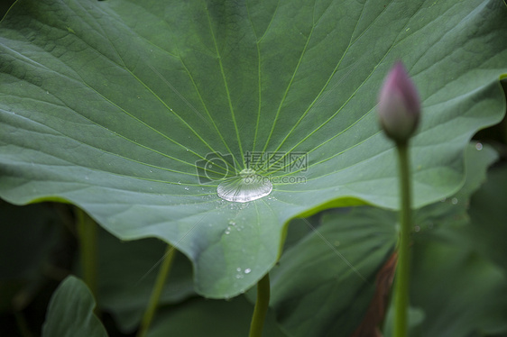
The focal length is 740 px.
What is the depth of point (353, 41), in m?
0.890
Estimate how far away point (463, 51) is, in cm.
81.1
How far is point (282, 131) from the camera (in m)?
0.897
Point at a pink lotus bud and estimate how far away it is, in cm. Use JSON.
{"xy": [399, 104], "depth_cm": 60.4}
